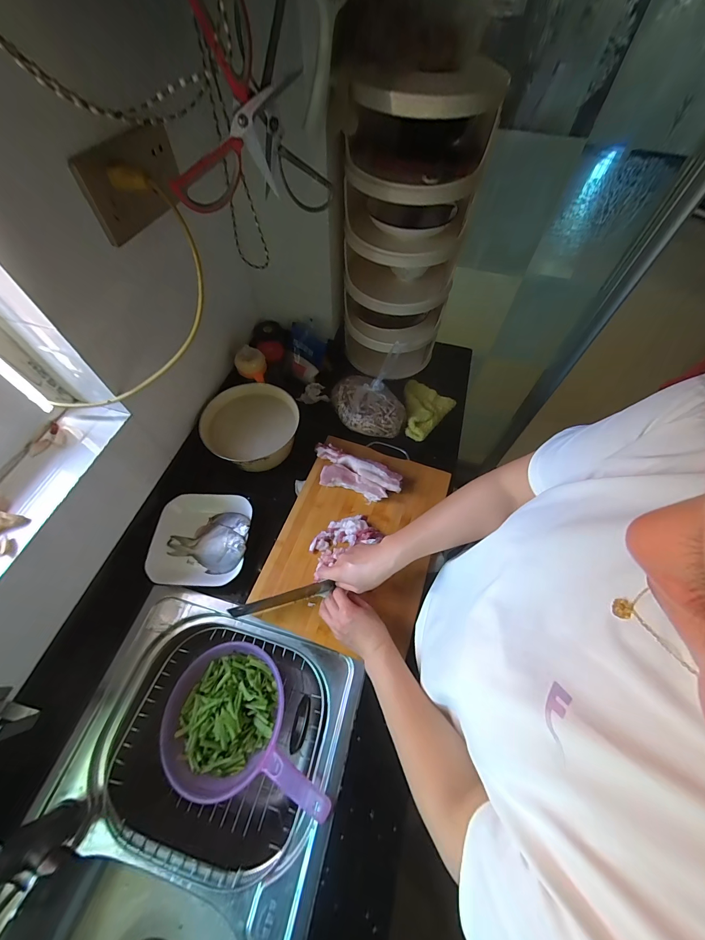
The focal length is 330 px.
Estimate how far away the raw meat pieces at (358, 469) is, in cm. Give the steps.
Edge pixels: (316, 456), (401, 489)
True span ≈ 19.0 cm
Apparent span = √((401 - 316)² + (489 - 456)²) = 91 px
Depth = focal length × true span / apparent span = 330 × 19.0 / 91 = 68.9 cm
